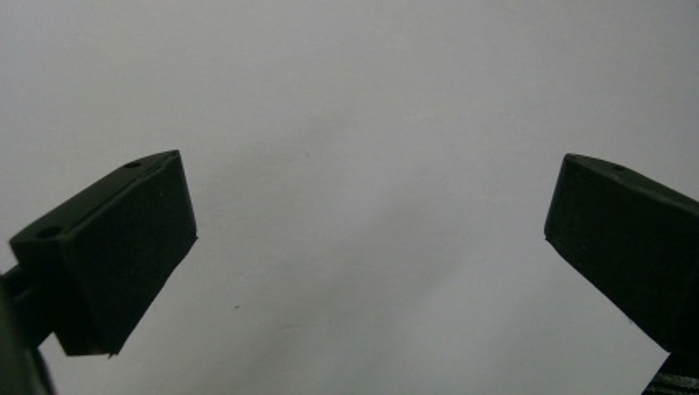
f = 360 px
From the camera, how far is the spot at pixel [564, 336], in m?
It's roughly 0.153 metres from the lens.

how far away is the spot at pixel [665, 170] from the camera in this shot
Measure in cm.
About 20.1 centimetres.

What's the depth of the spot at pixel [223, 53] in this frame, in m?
Roughly 0.228 metres.

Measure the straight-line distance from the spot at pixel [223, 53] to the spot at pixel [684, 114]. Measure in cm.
I'd say 29.6 centimetres.

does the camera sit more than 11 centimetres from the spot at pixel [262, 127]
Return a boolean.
True

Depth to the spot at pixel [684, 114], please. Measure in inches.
About 8.8 inches.

